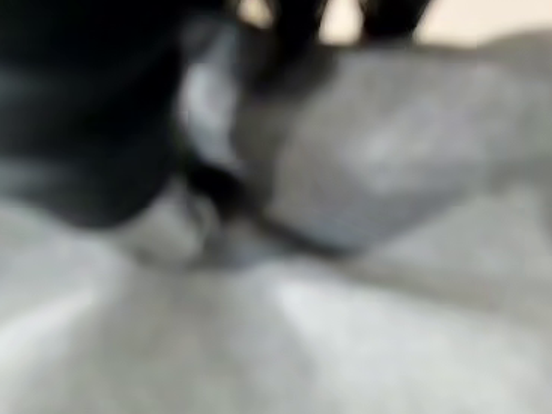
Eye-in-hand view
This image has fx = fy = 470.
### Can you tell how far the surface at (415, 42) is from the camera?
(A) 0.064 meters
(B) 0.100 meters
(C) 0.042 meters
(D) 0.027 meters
B

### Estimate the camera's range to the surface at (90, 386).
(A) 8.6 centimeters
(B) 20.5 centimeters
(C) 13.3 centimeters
A

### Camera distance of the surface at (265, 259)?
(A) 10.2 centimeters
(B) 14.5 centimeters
A

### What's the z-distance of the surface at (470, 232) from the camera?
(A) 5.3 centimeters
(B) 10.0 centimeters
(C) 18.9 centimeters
B

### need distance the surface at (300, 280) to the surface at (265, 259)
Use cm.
0.9 centimeters.

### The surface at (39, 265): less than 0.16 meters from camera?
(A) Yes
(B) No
A

